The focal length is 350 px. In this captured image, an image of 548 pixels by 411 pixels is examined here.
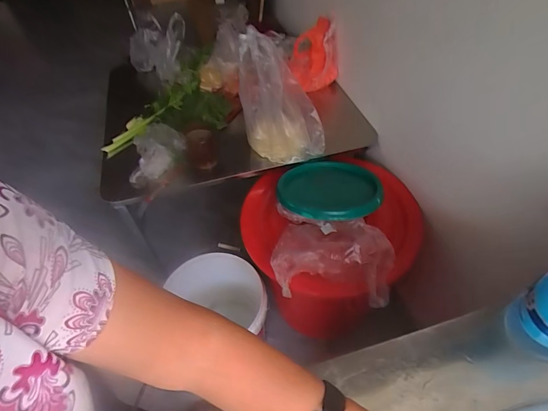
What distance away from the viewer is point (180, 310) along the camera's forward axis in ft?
0.99

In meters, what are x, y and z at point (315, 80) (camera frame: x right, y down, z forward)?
(0.156, -0.467, 1.288)

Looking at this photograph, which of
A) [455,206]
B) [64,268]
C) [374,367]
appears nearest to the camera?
[64,268]

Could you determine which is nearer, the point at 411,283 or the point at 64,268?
the point at 64,268

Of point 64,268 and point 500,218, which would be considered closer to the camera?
point 64,268

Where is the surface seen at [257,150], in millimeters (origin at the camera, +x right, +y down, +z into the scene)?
(-52, -172, 1090)

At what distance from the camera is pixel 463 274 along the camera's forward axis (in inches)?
40.49

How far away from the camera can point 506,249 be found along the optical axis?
0.92 meters

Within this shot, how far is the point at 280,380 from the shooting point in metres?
0.32

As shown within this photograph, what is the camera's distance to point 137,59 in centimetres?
153.3

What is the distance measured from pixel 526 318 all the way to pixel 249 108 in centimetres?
79.5

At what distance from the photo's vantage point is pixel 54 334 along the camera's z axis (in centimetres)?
22.5

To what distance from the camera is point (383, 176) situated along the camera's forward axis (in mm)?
1024

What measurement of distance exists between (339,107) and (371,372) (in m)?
0.99

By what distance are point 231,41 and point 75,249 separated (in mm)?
1199

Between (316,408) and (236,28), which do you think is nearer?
(316,408)

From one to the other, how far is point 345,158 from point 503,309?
2.190 ft

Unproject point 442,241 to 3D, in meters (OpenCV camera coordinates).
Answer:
(0.524, 0.112, 1.073)

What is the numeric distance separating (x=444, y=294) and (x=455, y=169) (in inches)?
15.27

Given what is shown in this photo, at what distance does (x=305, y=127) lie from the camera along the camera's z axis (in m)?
0.99

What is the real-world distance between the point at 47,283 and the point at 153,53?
145.4 cm

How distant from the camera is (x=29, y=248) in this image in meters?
0.21

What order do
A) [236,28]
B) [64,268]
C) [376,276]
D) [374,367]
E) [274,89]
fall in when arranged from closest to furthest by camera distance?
[64,268], [374,367], [376,276], [274,89], [236,28]
